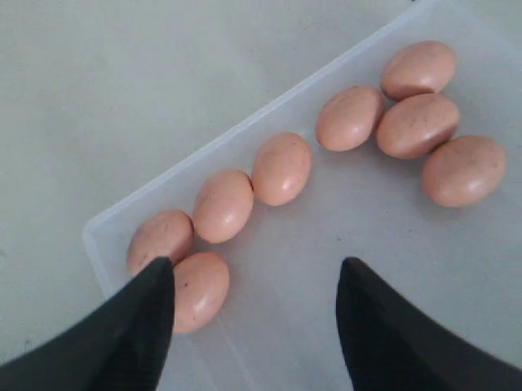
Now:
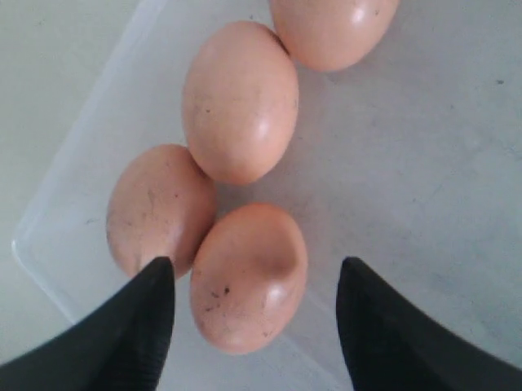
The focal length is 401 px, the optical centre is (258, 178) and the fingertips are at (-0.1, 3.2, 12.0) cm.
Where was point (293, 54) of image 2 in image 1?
[254, 190]
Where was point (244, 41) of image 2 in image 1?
[236, 176]
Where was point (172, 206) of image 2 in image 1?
[173, 237]
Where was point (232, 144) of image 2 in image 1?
[214, 218]
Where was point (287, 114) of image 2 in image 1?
[243, 216]
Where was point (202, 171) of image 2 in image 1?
[192, 230]
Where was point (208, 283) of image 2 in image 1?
[179, 278]
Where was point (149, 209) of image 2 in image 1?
[161, 234]
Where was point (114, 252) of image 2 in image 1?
[131, 252]
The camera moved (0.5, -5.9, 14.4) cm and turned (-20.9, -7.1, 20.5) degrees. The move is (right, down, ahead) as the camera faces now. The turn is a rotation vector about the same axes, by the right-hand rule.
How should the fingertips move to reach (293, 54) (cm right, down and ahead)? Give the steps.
In image 1: (254, 190)
Lens distortion: small
Without the rotation = (254, 190) rotated by (20.9, 7.1, -20.5) degrees = (282, 33)
Shift in y = 33 - 54 = -21 px
Pixels from centre = 33 - 178 = -145 px
Depth = (focal length * move down - pixels from centre * move ahead) / shift = (401 * (-5.9) - (-145) * 14.4) / (-21) = (-2365.9 - (-2088)) / (-21) = -277.9 / (-21) = 13.2 cm
Right of the camera = (x - centre x) * depth / focal length = (293 - 258) * 13.2 / 401 = 1.2 cm
Down from the camera = (y - centre y) * depth / focal length = (54 - 178) * 13.2 / 401 = -4.1 cm
Offset = (right, down, depth) - fingertips = (1.2, -4.1, 13.2) - (-0.1, 3.2, 12.0) = (1.3, -7.3, 1.2) cm
Would the fingertips close on that exact spot? no
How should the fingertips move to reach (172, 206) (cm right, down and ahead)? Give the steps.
In image 1: (173, 237)
Lens distortion: small
Without the rotation = (173, 237) rotated by (20.9, 7.1, -20.5) degrees = (223, 109)
Shift in y = 109 - 206 = -97 px
Pixels from centre = 109 - 178 = -69 px
Depth = (focal length * move down - pixels from centre * move ahead) / shift = (401 * (-5.9) - (-69) * 14.4) / (-97) = (-2365.9 - (-993.6)) / (-97) = -1372.3 / (-97) = 14.1 cm
Right of the camera = (x - centre x) * depth / focal length = (172 - 258) * 14.1 / 401 = -3.0 cm
Down from the camera = (y - centre y) * depth / focal length = (206 - 178) * 14.1 / 401 = 1.0 cm
Offset = (right, down, depth) - fingertips = (-3.0, 1.0, 14.1) - (-0.1, 3.2, 12.0) = (-2.9, -2.2, 2.1) cm
Would the fingertips close on that exact spot? no
